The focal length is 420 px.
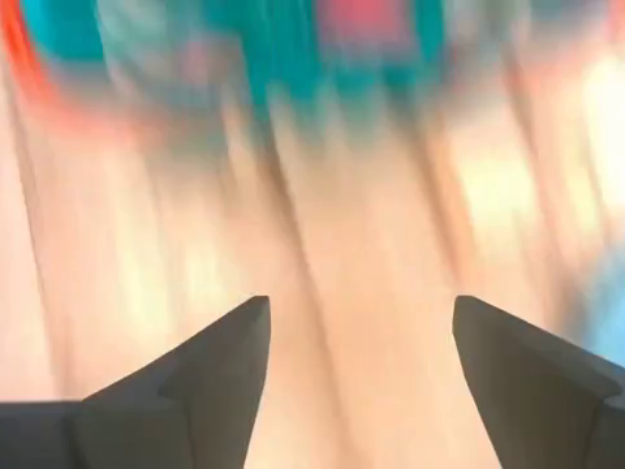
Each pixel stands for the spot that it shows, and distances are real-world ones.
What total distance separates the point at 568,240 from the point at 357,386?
136mm

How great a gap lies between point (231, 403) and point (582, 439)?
56 millimetres

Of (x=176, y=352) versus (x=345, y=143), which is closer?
(x=176, y=352)

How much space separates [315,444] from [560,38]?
262 millimetres

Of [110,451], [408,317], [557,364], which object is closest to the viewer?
[110,451]

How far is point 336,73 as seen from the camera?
0.236 m

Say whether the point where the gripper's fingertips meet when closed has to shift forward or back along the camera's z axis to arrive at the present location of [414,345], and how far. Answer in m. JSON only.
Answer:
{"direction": "forward", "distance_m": 0.103}

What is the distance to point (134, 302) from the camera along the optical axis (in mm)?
217

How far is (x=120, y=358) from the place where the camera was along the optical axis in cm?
21.3

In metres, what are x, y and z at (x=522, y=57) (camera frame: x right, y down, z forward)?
(0.121, -0.101, 0.237)

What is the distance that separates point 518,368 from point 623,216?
197 mm

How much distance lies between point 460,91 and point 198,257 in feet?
0.557

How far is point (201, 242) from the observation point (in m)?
0.222

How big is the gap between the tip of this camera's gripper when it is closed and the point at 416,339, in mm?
115

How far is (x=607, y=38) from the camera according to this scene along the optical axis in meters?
0.238

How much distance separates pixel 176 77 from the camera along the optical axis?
0.238 m

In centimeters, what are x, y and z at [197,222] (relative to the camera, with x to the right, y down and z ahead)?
(-6.0, -0.6, 22.4)

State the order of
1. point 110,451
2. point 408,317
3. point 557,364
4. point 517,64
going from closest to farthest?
point 110,451 < point 557,364 < point 408,317 < point 517,64

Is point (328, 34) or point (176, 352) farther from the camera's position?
point (328, 34)

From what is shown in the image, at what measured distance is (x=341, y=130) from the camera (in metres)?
0.231

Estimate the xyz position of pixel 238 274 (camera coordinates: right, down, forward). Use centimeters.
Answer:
(-3.8, 2.1, 21.9)

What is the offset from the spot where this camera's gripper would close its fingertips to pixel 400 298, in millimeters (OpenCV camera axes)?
(31, 14, 107)

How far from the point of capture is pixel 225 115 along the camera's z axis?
0.234m

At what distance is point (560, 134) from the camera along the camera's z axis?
22.9 cm

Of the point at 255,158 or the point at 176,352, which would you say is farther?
the point at 255,158

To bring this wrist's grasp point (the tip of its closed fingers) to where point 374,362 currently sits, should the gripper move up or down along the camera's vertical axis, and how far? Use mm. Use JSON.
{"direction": "down", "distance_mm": 45}

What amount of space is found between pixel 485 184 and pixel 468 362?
15.2cm
